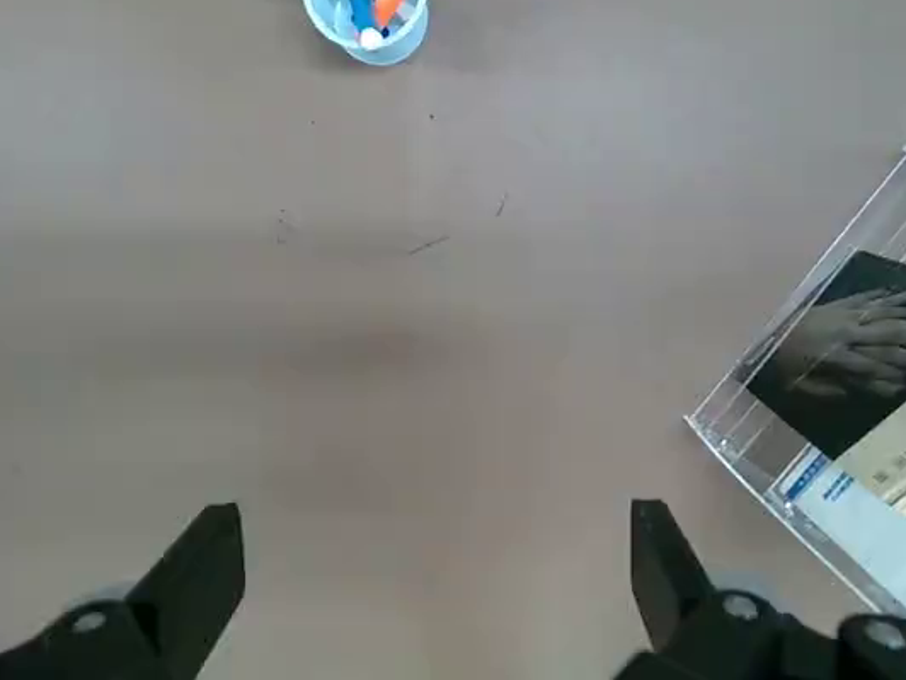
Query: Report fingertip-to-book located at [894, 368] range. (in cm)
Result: about 45 centimeters
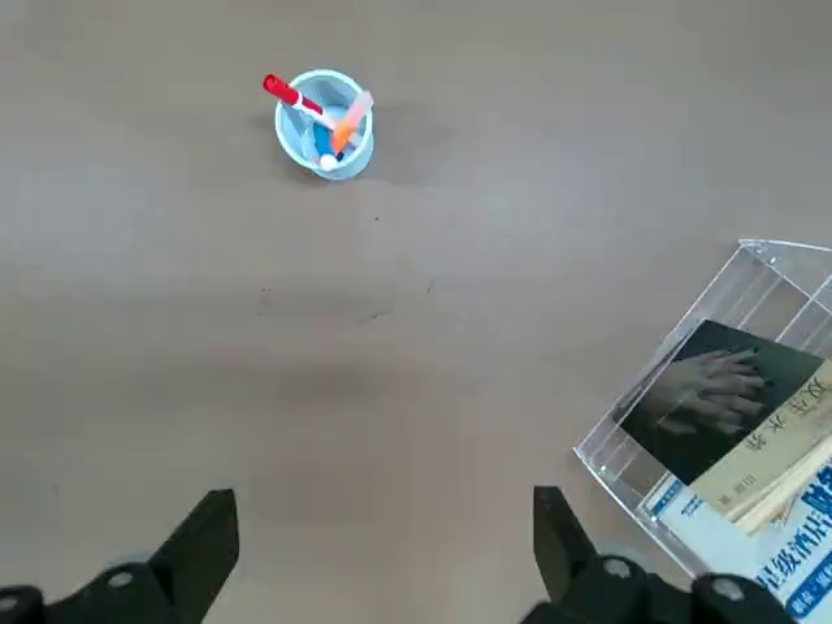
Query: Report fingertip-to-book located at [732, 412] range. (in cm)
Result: about 44 centimeters
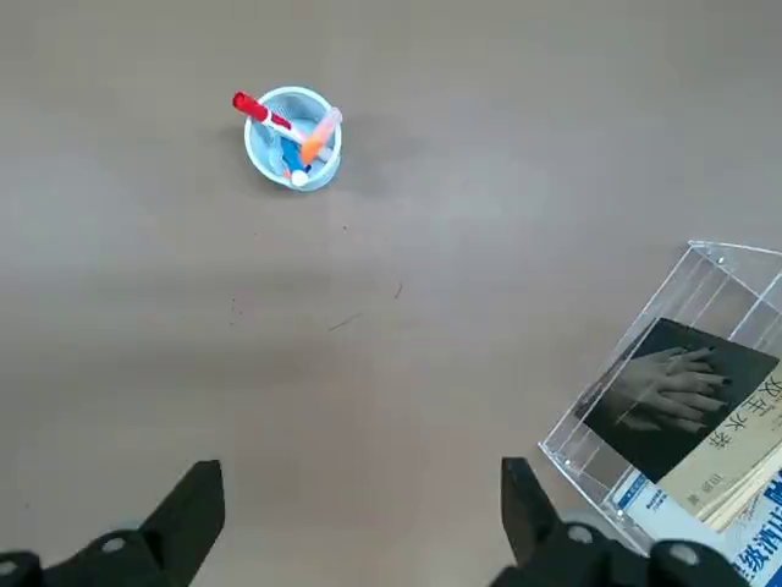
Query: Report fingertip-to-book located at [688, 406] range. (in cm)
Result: about 44 centimeters
